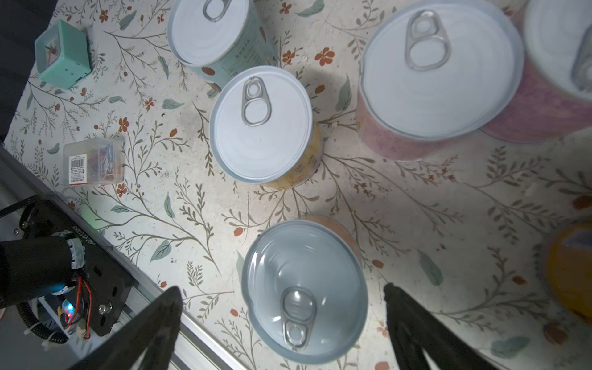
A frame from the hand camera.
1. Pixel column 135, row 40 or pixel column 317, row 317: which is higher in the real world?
pixel column 317, row 317
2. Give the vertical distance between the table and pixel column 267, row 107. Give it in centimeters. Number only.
5.9
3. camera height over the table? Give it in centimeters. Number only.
18.4
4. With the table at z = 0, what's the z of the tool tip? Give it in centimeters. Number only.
9.0
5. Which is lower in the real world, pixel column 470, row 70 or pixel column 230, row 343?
pixel column 230, row 343
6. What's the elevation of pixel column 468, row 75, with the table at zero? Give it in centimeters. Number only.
5.9
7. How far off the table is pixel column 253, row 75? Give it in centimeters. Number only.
5.9
